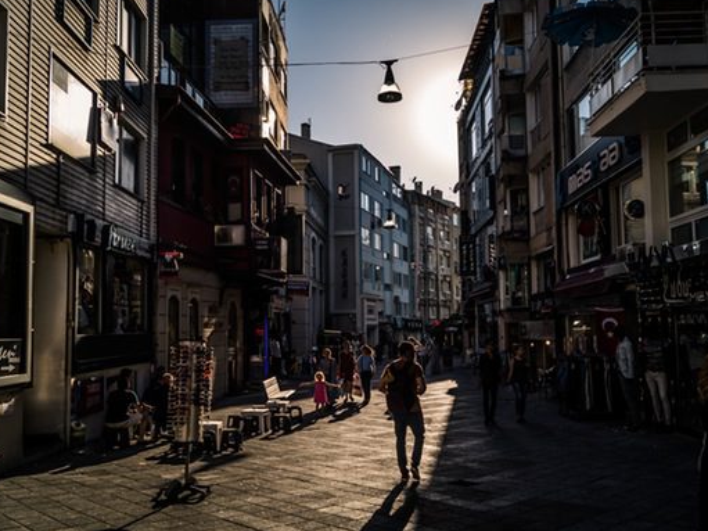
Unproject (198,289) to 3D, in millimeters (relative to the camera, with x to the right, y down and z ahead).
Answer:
(-4668, 709, 20773)

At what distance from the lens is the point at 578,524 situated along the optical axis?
6.93 meters

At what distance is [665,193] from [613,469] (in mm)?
7701

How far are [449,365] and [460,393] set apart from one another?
15527 mm

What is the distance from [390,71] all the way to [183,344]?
11.2 metres

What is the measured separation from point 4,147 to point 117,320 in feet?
17.5

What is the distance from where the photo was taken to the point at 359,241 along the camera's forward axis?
54.8 m

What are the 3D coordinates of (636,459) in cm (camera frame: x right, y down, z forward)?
(419, 288, 1037)

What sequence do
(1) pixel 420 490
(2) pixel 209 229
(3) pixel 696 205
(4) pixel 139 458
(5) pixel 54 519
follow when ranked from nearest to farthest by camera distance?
(5) pixel 54 519 → (1) pixel 420 490 → (4) pixel 139 458 → (3) pixel 696 205 → (2) pixel 209 229

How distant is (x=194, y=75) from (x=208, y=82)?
611mm

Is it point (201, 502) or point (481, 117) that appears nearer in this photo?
point (201, 502)

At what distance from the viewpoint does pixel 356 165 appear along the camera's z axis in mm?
55475

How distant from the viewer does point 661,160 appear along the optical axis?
15352 millimetres

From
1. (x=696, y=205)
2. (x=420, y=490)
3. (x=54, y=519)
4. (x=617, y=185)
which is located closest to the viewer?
(x=54, y=519)

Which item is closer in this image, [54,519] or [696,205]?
[54,519]

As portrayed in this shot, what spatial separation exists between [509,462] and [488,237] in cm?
2573

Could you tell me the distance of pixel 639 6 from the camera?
15.3 meters

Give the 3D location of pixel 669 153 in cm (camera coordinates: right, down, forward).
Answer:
(677, -241, 1511)

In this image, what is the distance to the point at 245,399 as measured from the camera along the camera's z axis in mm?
21200

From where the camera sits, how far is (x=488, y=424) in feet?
48.8

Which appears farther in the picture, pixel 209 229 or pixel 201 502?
pixel 209 229

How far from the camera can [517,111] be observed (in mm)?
29566

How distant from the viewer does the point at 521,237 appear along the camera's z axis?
91.8 ft
